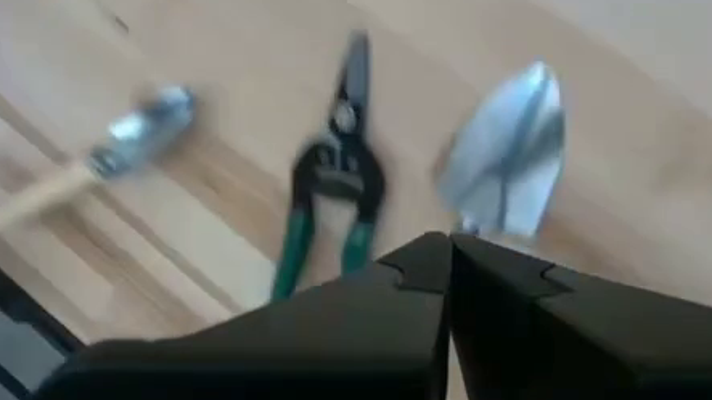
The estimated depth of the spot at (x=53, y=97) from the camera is 12.2 in.
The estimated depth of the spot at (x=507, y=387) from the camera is 3.0 in.
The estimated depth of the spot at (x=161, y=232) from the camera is 12.1 in.
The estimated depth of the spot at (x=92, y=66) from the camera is 11.6 in.
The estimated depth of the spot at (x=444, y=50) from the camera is 8.6 in.
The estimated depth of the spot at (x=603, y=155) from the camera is 8.1 in.
